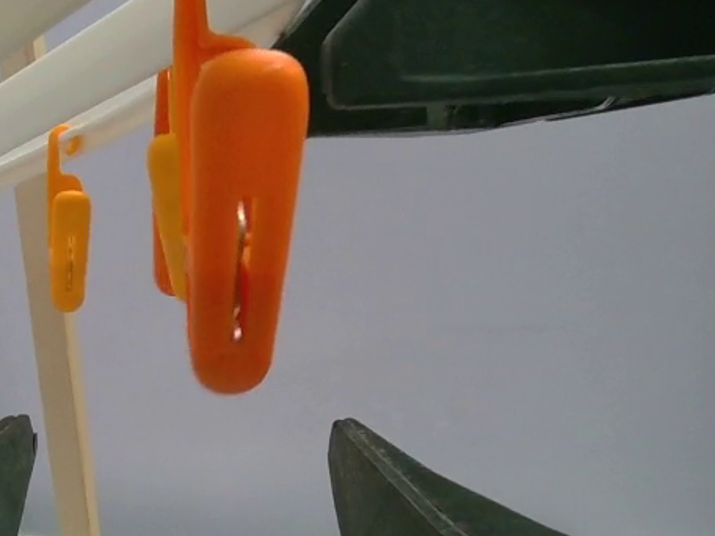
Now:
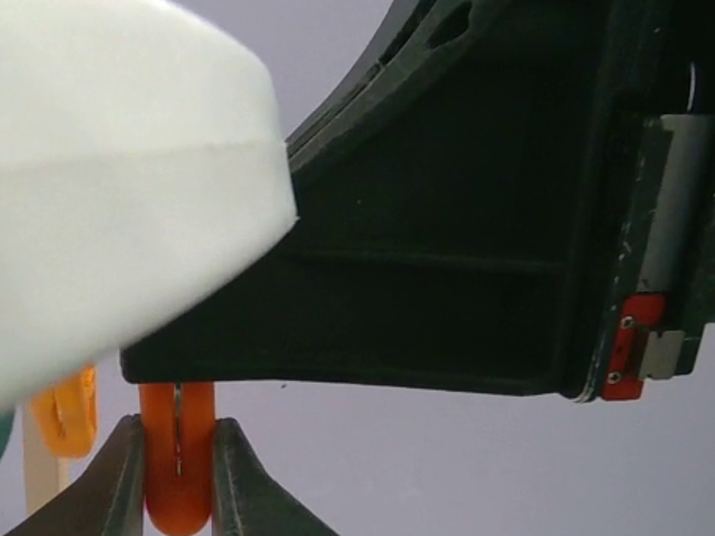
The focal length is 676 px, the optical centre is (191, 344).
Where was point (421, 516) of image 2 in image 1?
[453, 448]
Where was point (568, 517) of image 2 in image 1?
[604, 441]
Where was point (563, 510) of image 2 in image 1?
[599, 434]
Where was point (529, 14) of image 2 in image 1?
out of view
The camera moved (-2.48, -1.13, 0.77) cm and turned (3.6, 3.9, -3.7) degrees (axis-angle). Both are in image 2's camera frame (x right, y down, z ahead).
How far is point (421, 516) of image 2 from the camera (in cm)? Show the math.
Match in image 1: (453, 448)
Lens distortion: small
Corrected for the turn = (453, 448) rotated by (-3.6, -3.9, 3.7) degrees = (396, 504)
Disparity in x = 396 − 421 = -25 px
Pixels from centre = 396 − 191 = 205 px
Depth = (focal length × move right − pixels from centre × move ahead) / disparity = (676 × (-2.48) − 205 × 0.77) / (-25) = (-1676.48 − 157.85) / (-25) = -1834.33 / (-25) = 73.4 cm
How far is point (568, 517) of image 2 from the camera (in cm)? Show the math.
Match in image 1: (604, 441)
Lens distortion: small
Corrected for the turn = (604, 441) rotated by (-3.6, -3.9, 3.7) degrees = (540, 505)
Disparity in x = 540 − 568 = -28 px
Pixels from centre = 540 − 191 = 349 px
Depth = (focal length × move right − pixels from centre × move ahead) / disparity = (676 × (-2.48) − 349 × 0.77) / (-28) = (-1676.48 − 268.73) / (-28) = -1945.21 / (-28) = 69.5 cm
